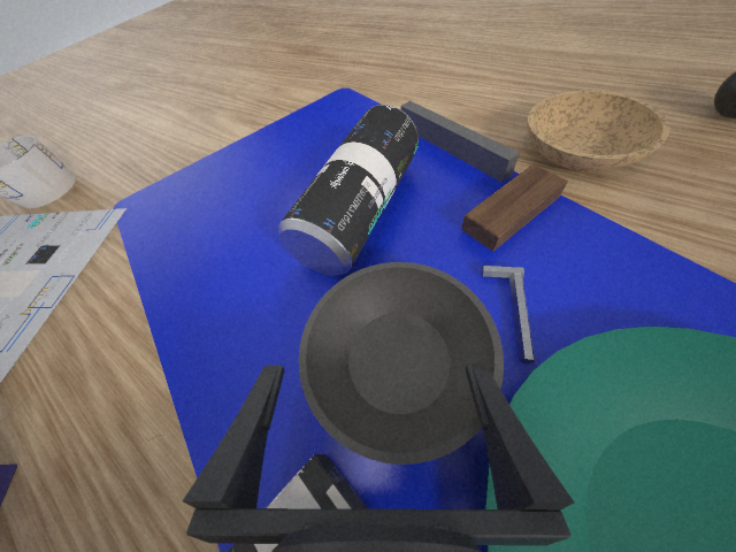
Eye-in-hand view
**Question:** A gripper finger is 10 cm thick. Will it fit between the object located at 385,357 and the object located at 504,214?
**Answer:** Nope.

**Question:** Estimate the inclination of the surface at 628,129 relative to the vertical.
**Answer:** Around 44°.

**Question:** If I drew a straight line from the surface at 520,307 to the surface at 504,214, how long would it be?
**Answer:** Around 7 cm.

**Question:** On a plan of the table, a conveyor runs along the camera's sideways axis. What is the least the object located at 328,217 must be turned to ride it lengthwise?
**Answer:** Around 65°.

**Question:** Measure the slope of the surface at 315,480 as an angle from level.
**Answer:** Around 0°.

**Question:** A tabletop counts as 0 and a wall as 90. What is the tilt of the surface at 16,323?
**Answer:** Around 0°.

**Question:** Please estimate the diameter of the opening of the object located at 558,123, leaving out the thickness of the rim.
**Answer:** Around 9 cm.

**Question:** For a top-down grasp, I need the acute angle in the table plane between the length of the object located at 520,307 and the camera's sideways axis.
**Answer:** Around 81°.

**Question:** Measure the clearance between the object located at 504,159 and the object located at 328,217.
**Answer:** Around 3 cm.

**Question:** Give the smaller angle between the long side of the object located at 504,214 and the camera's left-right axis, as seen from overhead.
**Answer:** Around 38°.

